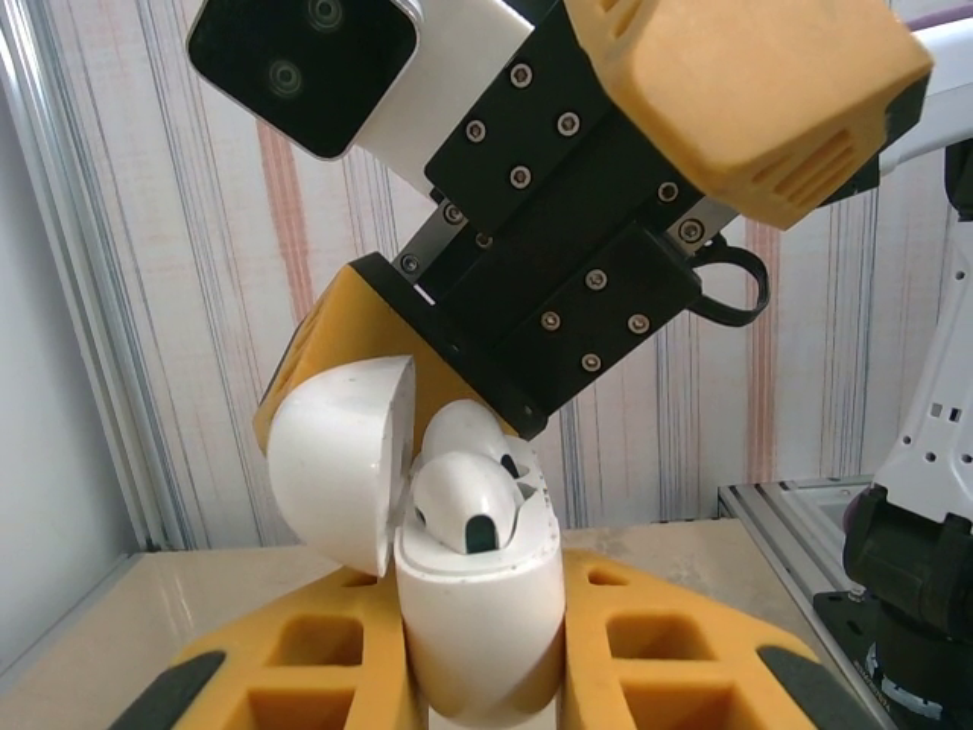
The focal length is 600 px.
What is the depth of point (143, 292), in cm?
70.6
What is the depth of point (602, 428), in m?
0.717
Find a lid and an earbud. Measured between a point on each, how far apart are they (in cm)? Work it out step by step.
Lid: at (339, 447), depth ~ 7.2 cm
Earbud: at (464, 501), depth ~ 6.8 cm
Gap in the image plane ~ 1.6 cm
Depth gap = 7.2 - 6.8 = 0.4 cm
Straight-line distance = sqrt(gap in the image plane**2 + depth gap**2) = sqrt(1.6**2 + 0.4**2) = 1.6 cm
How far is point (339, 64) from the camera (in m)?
0.138
